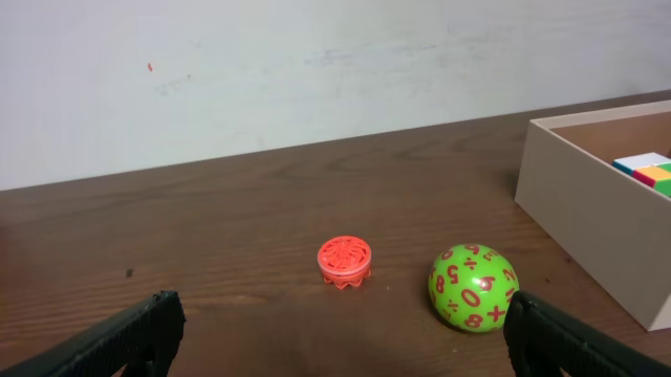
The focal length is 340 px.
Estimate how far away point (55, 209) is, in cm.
50.7
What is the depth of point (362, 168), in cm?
51.4
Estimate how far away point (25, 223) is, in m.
0.484
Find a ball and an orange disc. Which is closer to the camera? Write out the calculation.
Ball: at (474, 284), depth ≈ 23.4 cm
Orange disc: at (343, 256), depth ≈ 32.1 cm
Compare the depths: 23.4 < 32.1
Closer: ball
